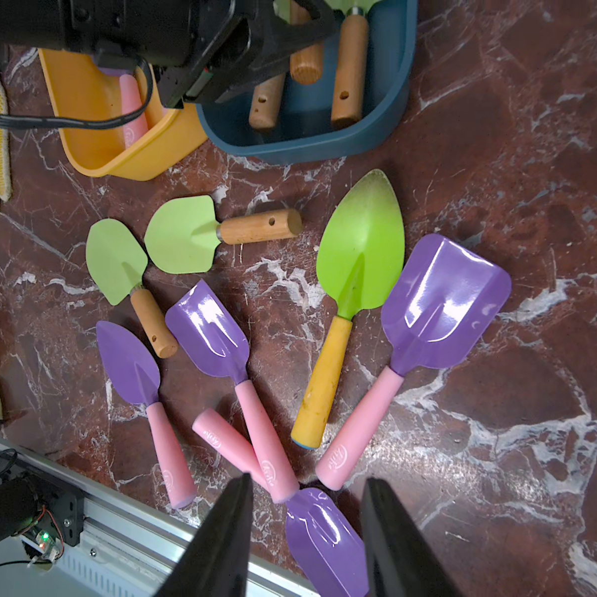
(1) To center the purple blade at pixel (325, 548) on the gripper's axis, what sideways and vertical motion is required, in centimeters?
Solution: Shift 1.6 cm right and 22.7 cm down.
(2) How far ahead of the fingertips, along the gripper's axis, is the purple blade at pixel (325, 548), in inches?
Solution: It's 4.4 in.
